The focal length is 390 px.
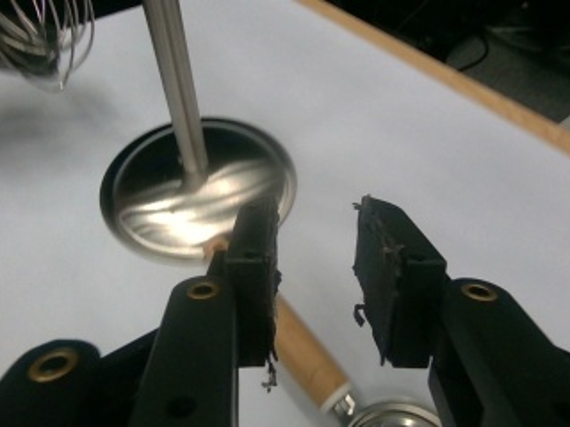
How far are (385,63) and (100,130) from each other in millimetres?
286

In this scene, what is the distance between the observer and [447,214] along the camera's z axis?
287 mm

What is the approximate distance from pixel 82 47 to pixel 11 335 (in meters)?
0.317

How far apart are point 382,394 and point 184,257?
0.475ft

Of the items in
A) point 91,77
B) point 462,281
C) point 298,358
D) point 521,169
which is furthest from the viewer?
point 91,77

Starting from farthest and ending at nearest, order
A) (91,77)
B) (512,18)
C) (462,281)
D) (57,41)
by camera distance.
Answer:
(512,18) → (91,77) → (57,41) → (462,281)

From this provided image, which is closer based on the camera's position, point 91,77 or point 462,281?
point 462,281

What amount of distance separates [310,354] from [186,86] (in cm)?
16.6

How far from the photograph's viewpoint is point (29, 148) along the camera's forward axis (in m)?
0.316

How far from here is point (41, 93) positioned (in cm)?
35.9

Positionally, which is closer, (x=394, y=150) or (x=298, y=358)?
(x=298, y=358)

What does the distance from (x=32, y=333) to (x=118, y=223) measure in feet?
0.279

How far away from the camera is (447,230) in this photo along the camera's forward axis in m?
0.279

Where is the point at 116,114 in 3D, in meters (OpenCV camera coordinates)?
(-0.151, -0.089, 0.344)

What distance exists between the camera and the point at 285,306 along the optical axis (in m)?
0.221

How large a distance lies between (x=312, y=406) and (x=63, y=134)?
293 mm

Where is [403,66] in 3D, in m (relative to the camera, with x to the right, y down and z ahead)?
(0.122, -0.152, 0.400)

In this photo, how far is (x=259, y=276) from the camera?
7.4 centimetres

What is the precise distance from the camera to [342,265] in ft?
0.846

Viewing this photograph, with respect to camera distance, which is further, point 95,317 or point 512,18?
point 512,18

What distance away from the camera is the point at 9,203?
281 millimetres

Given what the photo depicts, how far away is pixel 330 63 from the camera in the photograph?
0.400 metres

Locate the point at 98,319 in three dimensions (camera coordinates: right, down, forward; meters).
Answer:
(-0.112, 0.064, 0.230)
